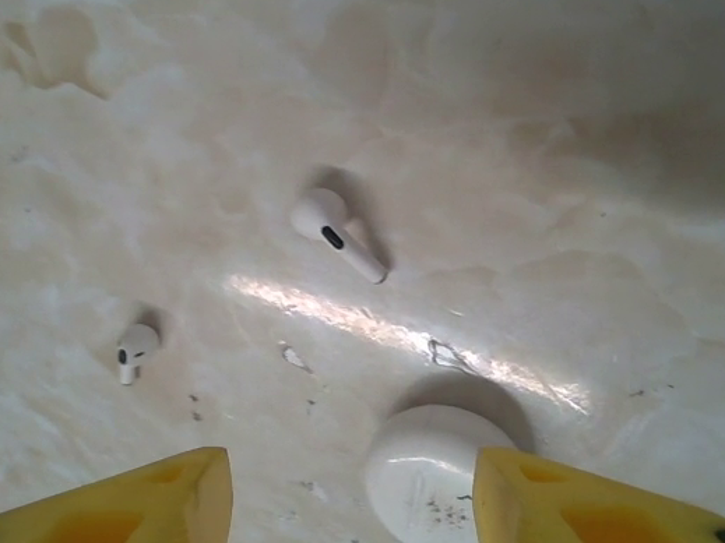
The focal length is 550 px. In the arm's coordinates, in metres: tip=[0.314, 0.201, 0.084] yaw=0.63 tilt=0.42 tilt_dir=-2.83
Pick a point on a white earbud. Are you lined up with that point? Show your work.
White earbud: pixel (319, 218)
Where the gripper would land: (451, 314)
Gap right in the image ≈ -0.035 m
Gap up in the image ≈ 0.029 m
Image right, in the arm's axes = (cos(yaw), sin(yaw)) = (cos(0.63), sin(0.63)) = (0.808, 0.589)
Image up, in the arm's axes = (-sin(yaw), cos(yaw)) = (-0.589, 0.808)
Move = gap right × image right + gap up × image up = -0.035 × (0.808, 0.589) + 0.029 × (-0.589, 0.808) = (-0.045, 0.003) m
Target = tip + move = (0.314, 0.201) + (-0.045, 0.003) = (0.269, 0.204) m
Distance to move = √((-0.045)² + 0.003²) = 0.045 m
Lined up (within 0.02 m)? 0.045 ≥ 0.02, so no
